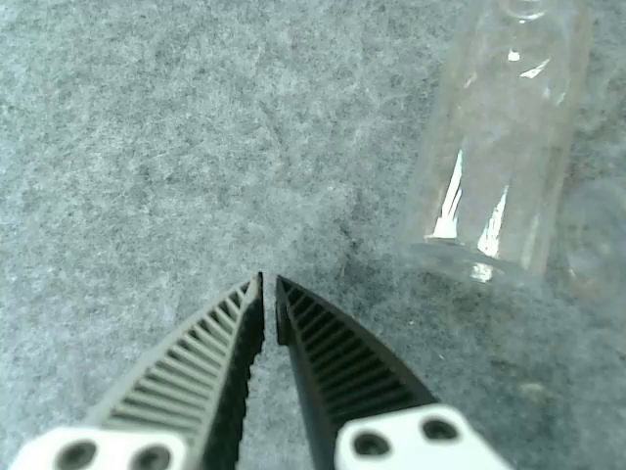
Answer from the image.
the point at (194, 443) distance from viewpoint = 7.6 cm
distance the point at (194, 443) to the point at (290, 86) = 12.0 cm
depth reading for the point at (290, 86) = 15.6 cm
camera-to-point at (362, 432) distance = 7.5 cm
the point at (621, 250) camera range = 14.0 cm
